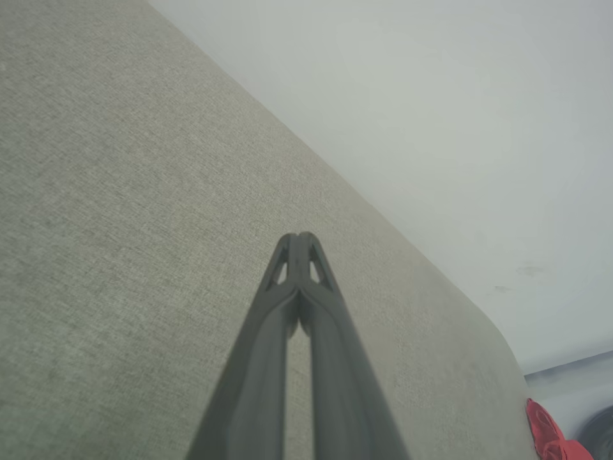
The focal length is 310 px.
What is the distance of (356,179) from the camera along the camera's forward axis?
70.5cm

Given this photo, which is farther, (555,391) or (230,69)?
(555,391)

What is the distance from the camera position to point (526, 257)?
784mm

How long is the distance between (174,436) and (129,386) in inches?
1.30

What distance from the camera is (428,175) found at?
678 millimetres

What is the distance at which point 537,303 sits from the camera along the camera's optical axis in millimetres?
876

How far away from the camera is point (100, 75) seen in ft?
0.756

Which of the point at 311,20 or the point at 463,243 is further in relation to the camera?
the point at 463,243

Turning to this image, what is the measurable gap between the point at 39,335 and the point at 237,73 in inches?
22.82

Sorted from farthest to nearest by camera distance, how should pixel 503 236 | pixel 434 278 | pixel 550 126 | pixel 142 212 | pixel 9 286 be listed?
pixel 503 236
pixel 550 126
pixel 434 278
pixel 142 212
pixel 9 286

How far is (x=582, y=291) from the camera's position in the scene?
828mm

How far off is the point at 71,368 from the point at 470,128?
68.8 cm

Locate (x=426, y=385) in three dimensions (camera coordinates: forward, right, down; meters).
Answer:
(0.316, 0.120, 0.156)

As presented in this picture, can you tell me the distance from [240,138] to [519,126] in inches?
22.29

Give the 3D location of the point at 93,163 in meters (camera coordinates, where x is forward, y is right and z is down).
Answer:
(0.189, -0.130, -0.041)

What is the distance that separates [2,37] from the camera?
0.189m

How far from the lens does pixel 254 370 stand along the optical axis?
2.42 inches

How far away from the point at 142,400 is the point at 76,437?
0.092 feet

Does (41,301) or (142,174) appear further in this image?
(142,174)

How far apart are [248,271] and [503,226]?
72.3 cm

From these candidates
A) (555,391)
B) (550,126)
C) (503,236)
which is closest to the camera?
(550,126)

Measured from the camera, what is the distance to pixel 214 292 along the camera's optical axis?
7.95 inches

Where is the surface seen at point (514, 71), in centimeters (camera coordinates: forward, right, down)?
(53.5, 37.3, -28.3)
